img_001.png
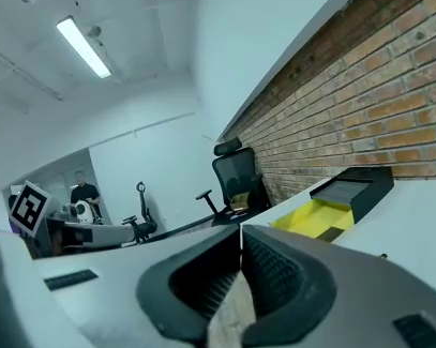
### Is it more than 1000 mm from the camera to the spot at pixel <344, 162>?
no

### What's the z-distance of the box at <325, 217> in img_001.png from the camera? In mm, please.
approx. 479 mm

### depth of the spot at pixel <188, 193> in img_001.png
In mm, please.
approx. 3045 mm

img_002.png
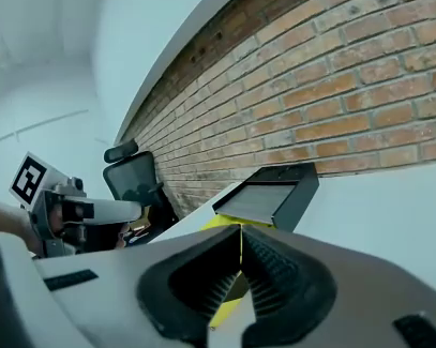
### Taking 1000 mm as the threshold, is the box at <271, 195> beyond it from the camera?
no

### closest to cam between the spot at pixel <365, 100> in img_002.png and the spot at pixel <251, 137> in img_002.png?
the spot at pixel <365, 100> in img_002.png

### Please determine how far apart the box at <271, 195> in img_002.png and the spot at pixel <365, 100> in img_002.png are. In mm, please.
approx. 353 mm

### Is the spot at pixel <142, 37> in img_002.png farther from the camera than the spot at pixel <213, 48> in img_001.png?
no

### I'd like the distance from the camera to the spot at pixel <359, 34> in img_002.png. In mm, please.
approx. 209 mm

